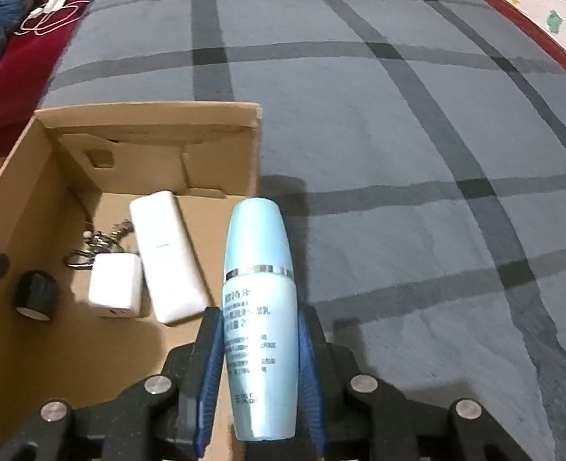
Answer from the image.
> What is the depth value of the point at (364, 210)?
Somewhere near 0.359 meters.
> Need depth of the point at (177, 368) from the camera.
Around 0.085 meters.
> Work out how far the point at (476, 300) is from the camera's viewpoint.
The depth is 0.313 meters.
